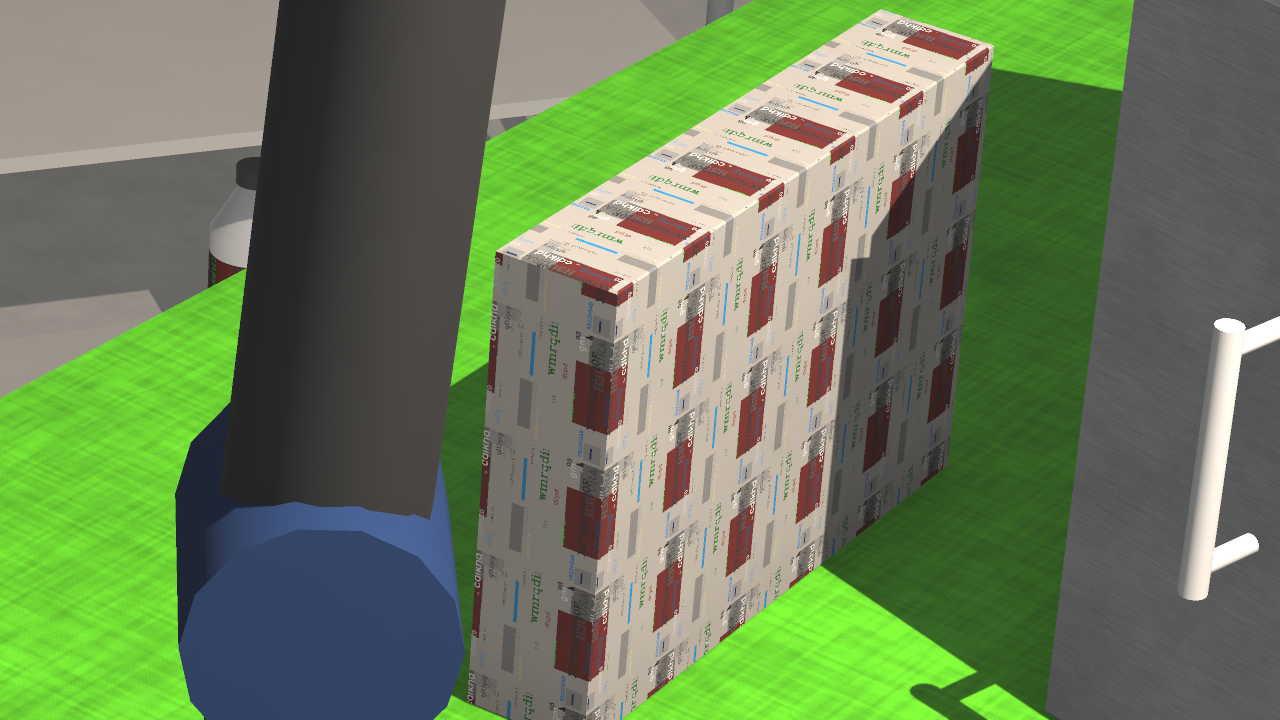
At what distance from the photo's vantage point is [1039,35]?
2534 millimetres

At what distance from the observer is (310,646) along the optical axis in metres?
1.671

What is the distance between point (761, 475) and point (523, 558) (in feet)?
0.404

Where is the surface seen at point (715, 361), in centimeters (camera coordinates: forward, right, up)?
(192.5, 2.8, -0.1)

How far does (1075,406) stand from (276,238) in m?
0.643

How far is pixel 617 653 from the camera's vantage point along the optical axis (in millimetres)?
1930

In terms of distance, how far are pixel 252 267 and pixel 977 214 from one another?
75.7 cm

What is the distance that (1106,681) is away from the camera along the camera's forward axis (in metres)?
1.943

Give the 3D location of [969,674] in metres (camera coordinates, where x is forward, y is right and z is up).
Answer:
(1.999, 0.128, -0.122)

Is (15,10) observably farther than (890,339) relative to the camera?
Yes

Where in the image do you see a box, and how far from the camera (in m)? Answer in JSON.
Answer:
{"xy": [723, 369], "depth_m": 1.933}

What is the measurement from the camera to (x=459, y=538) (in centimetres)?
206.4

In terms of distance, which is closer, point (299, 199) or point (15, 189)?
point (299, 199)

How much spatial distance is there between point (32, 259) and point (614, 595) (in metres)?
2.222

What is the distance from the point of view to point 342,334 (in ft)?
5.362

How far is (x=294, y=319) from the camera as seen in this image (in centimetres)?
163.7

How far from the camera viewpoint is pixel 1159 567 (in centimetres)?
190.5

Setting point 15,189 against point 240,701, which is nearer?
point 240,701
